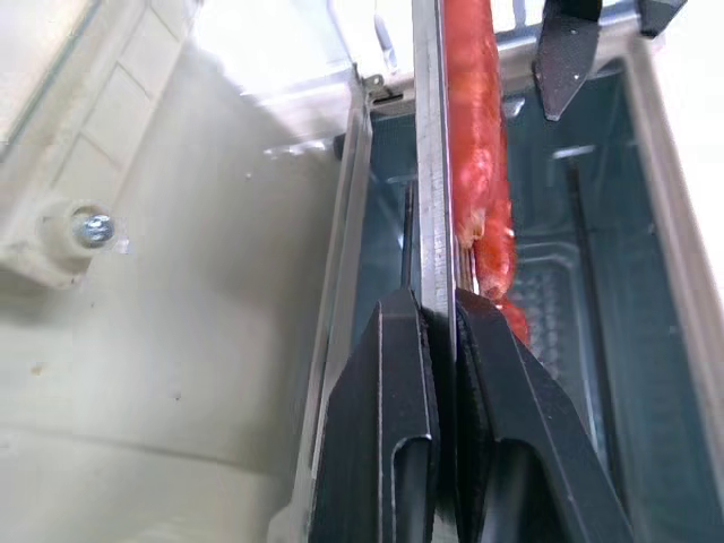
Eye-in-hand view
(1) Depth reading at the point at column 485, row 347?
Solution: 6.8 cm
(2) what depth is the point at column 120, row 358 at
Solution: 15.5 cm
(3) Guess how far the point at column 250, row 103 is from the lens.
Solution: 26.2 cm
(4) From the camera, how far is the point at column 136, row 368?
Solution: 16.1 cm
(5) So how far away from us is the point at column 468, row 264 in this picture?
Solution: 11.8 cm
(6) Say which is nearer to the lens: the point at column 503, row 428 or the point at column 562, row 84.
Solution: the point at column 503, row 428
